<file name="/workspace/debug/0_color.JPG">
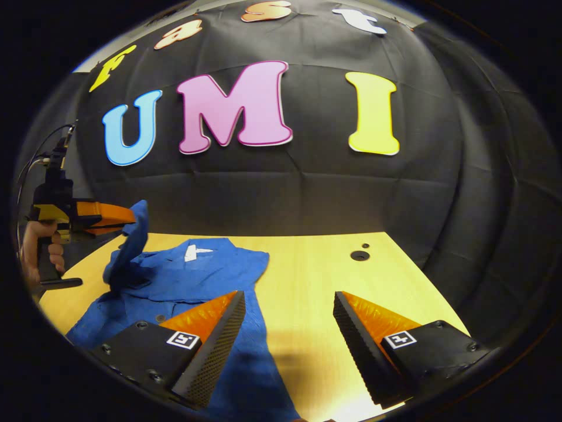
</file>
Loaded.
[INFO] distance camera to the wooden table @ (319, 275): 39.0 cm.
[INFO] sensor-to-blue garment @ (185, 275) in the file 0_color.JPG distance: 38.3 cm.
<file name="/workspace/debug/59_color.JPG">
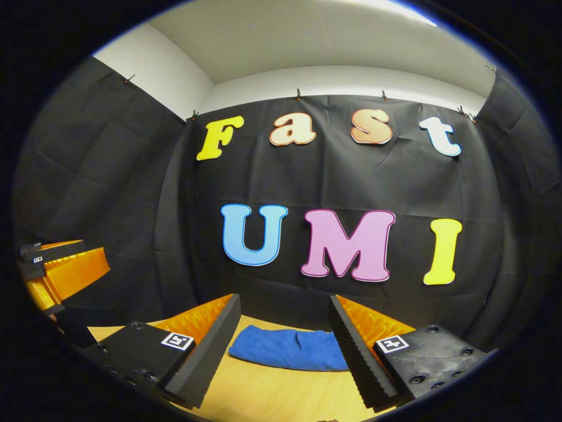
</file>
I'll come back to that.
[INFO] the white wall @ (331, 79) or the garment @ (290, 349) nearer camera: The garment.
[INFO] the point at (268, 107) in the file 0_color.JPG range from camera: 45.3 cm.
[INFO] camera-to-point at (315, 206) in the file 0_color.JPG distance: 57.3 cm.
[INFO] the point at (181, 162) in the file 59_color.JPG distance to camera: 97.8 cm.
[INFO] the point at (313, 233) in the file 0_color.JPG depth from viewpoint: 61.5 cm.
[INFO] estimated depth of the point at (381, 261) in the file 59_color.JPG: 61.7 cm.
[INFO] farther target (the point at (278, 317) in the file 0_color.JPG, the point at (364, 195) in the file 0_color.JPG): The point at (364, 195) in the file 0_color.JPG.
